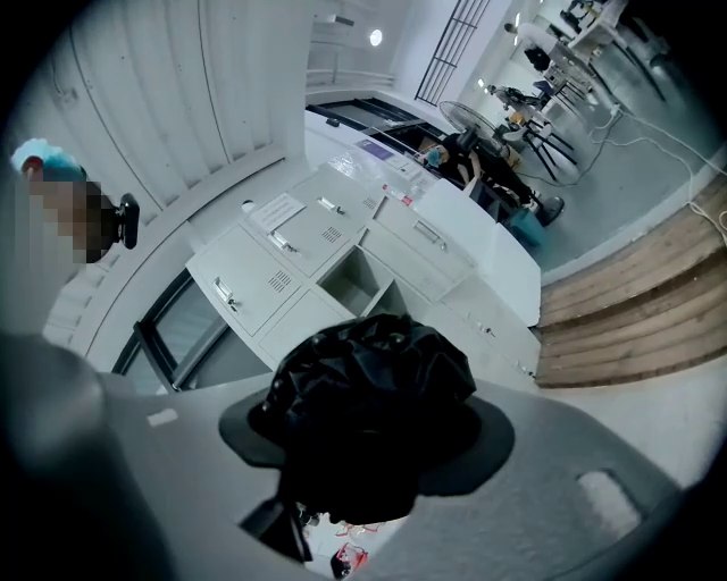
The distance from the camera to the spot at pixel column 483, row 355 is 650 millimetres.
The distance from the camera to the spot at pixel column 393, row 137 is 2652 millimetres.
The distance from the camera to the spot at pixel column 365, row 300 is 1063 millimetres.
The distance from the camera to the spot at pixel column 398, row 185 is 998 millimetres.
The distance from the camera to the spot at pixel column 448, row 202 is 896 millimetres.
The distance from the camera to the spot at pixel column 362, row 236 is 674 millimetres.
